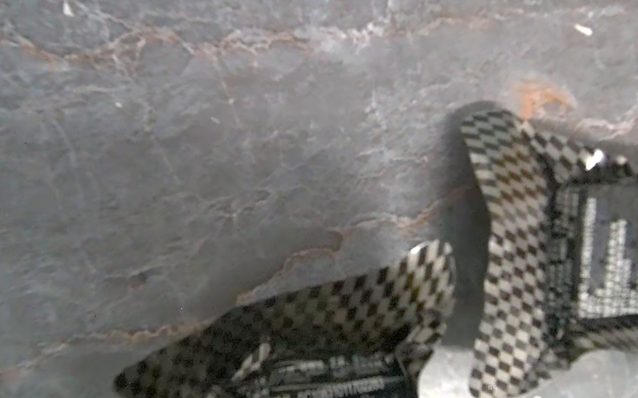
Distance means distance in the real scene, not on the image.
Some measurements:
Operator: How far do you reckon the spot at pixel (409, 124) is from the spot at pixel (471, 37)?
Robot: ~29 millimetres
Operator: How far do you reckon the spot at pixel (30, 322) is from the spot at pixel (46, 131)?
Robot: ~39 millimetres
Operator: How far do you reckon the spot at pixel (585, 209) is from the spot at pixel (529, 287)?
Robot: ~23 millimetres
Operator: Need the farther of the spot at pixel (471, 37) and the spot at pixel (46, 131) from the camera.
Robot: the spot at pixel (471, 37)
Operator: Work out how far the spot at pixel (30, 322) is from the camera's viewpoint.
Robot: ~99 millimetres
